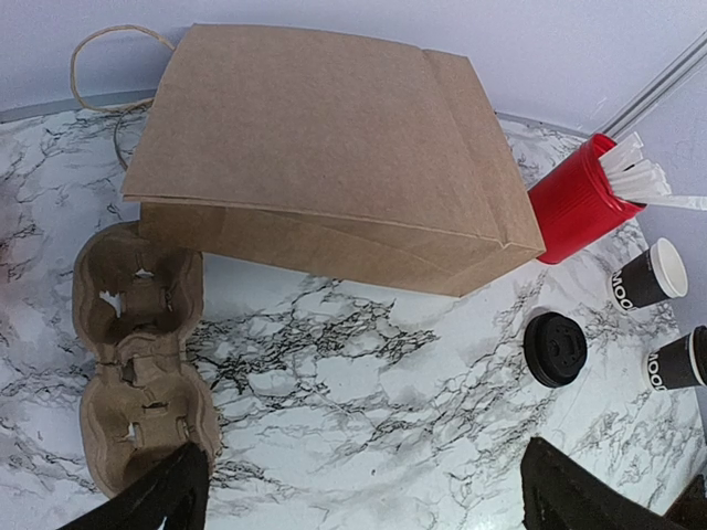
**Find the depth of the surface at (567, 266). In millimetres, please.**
It's about 467 mm away.

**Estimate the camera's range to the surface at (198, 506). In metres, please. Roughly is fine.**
Looks like 0.08 m.

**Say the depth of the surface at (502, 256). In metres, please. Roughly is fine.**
Looks like 0.29 m.

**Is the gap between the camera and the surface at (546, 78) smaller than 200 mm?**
No.

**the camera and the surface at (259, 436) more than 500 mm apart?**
No.

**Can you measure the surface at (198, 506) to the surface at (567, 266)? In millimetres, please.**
The distance is about 514 mm.

